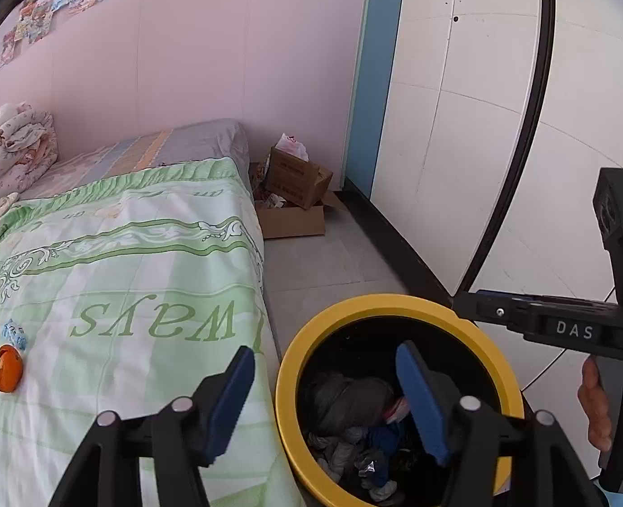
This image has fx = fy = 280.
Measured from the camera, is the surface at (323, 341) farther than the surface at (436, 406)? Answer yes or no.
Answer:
Yes
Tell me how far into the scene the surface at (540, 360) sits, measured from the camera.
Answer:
49.1 centimeters
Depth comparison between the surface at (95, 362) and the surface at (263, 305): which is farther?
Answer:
The surface at (263, 305)
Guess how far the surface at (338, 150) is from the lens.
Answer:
162.6 centimeters
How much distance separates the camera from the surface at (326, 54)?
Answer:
124.5 centimeters
